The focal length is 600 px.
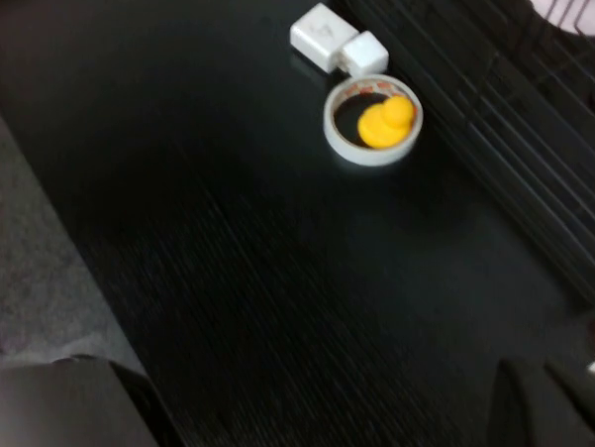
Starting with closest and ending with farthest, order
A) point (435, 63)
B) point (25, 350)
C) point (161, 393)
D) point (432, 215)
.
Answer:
point (161, 393) → point (432, 215) → point (435, 63) → point (25, 350)

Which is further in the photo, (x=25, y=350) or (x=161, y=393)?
(x=25, y=350)

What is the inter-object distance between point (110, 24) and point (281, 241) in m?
0.302

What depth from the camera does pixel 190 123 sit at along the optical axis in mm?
589

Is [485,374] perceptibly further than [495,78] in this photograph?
No

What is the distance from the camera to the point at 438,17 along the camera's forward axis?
639 mm

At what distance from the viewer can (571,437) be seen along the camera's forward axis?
0.085 metres

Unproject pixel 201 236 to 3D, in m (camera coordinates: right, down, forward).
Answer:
(-0.087, 0.012, 0.542)

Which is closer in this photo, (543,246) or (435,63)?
(543,246)

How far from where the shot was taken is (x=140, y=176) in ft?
1.854

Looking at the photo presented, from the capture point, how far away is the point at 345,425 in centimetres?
47.7

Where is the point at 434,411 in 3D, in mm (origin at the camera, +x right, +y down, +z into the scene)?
(110, 152, 482)

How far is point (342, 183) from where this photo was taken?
0.564 metres

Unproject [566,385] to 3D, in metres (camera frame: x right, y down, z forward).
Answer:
(0.045, 0.027, 0.100)

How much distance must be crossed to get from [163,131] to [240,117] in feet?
0.245

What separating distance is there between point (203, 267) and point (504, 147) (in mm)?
301

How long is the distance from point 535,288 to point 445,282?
78 millimetres

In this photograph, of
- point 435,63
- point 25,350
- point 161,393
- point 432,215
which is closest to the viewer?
point 161,393

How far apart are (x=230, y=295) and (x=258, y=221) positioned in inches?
2.92

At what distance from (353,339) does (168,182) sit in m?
0.224

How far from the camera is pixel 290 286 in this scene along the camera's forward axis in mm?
523

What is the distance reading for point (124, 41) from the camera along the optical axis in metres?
0.627

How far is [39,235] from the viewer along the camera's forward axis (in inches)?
57.48
